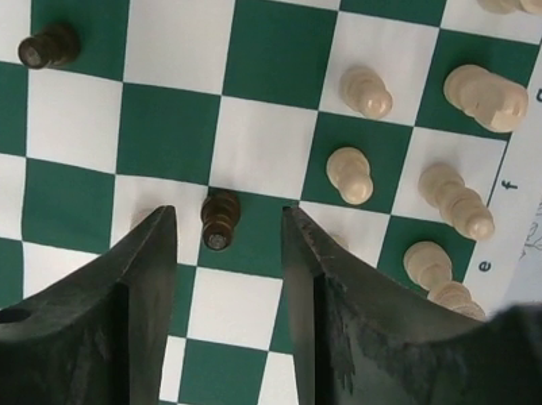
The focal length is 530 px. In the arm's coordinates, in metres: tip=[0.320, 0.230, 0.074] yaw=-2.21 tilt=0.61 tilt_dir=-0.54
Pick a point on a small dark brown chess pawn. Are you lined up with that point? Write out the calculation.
Small dark brown chess pawn: pixel (222, 216)
Going straight down, the gripper lands at: (237, 162)
Gap right in the picture ≈ -0.004 m
Gap up in the picture ≈ -0.016 m
Picture right, in the arm's axes = (cos(yaw), sin(yaw)) = (cos(-2.21), sin(-2.21)) = (-0.597, -0.803)
Picture up, in the arm's axes = (-sin(yaw), cos(yaw)) = (0.803, -0.597)
Move = gap right × picture right + gap up × picture up = -0.004 × (-0.597, -0.803) + (-0.016) × (0.803, -0.597) = (-0.010, 0.013) m
Goal = tip + move = (0.320, 0.230) + (-0.010, 0.013) = (0.310, 0.243) m
Distance to move = √((-0.010)² + 0.013²) = 0.016 m
Lined up (within 0.02 m)? 0.016 < 0.02, so yes
